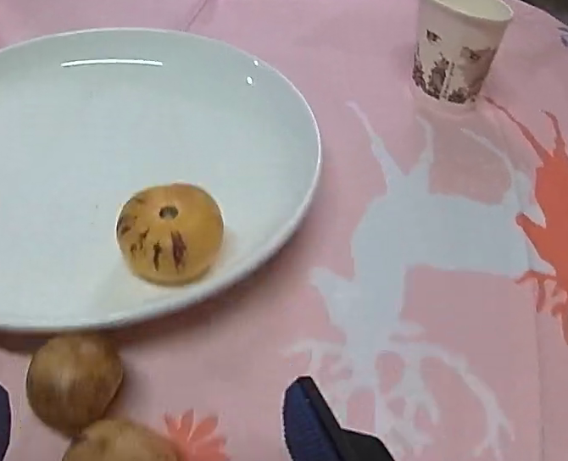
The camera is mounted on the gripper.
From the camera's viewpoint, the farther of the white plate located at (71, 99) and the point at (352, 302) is the white plate located at (71, 99).
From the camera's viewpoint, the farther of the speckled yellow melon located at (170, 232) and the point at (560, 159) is the point at (560, 159).
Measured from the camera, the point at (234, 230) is 25.5 cm away.
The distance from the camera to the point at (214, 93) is 33.0 cm.
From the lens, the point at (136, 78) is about 33.5 cm away.
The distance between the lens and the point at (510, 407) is 21.0 cm.
